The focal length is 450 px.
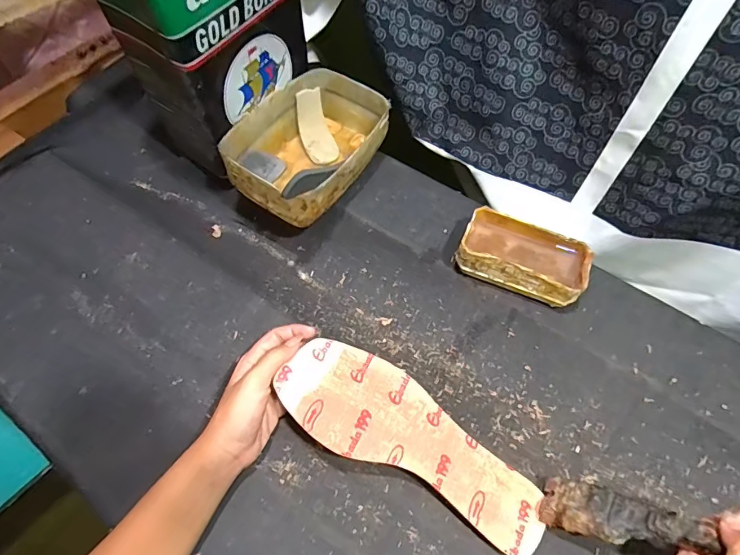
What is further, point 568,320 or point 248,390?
point 568,320

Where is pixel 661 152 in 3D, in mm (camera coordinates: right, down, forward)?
(313, -135, 486)

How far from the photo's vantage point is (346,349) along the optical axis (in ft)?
1.293

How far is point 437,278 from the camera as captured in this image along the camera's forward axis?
1.606ft

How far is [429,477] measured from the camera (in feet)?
1.190

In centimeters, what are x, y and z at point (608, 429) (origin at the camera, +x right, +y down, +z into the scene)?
(22.6, 14.4, 43.0)

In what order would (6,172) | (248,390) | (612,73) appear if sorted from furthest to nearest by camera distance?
(6,172) → (612,73) → (248,390)

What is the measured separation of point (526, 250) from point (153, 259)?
15.66 inches

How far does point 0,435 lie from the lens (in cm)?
64.4

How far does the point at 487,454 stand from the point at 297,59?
0.458 m

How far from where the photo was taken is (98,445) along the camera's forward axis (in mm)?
388

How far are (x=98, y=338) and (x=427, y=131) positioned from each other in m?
0.469

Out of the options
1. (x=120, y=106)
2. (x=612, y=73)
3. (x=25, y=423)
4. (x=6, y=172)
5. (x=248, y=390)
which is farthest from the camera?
(x=120, y=106)

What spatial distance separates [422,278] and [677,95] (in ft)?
1.007

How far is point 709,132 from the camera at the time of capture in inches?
17.78

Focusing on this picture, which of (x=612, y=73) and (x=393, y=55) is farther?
(x=393, y=55)

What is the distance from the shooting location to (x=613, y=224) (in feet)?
1.877

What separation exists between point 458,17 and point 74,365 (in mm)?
559

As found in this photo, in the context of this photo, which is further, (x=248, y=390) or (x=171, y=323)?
(x=171, y=323)

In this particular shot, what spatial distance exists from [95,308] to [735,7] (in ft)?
2.097

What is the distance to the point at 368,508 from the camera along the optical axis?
0.375m

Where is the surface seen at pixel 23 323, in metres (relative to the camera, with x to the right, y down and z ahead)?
(-0.339, 0.045, 0.443)

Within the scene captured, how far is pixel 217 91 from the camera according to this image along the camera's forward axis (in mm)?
441
